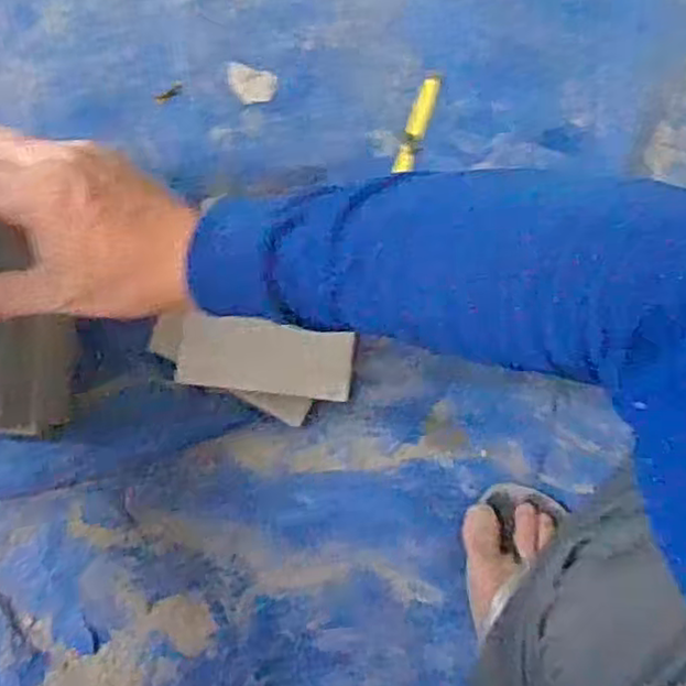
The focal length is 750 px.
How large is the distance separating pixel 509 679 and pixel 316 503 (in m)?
0.23

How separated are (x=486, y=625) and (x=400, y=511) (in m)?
0.12

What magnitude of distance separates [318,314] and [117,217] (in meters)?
0.32

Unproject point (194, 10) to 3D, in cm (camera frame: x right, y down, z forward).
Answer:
(-13.9, -30.8, 70.9)

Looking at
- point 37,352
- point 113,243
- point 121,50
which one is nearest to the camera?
point 113,243

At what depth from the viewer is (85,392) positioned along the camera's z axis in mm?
636

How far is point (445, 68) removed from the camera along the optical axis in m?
0.72

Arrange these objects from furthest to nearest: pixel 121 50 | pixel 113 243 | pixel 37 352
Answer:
pixel 121 50 > pixel 37 352 > pixel 113 243

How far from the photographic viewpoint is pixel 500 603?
656 mm

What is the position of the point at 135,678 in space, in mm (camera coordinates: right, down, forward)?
(-177, 287, 618)

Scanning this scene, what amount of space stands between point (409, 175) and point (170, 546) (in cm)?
39.9

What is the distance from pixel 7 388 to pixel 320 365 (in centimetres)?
26.7

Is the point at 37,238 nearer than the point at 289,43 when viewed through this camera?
Yes

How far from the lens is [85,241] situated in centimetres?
35.3

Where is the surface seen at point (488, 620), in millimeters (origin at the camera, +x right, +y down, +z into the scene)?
(128, 244, 655)

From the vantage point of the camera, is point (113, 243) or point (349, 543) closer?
point (113, 243)

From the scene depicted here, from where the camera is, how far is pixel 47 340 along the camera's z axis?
62.2cm

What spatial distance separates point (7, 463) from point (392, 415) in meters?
0.34

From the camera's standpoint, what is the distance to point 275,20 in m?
0.71

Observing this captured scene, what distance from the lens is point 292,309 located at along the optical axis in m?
0.65

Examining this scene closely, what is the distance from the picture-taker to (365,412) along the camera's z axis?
2.187 feet

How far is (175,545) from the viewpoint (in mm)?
645
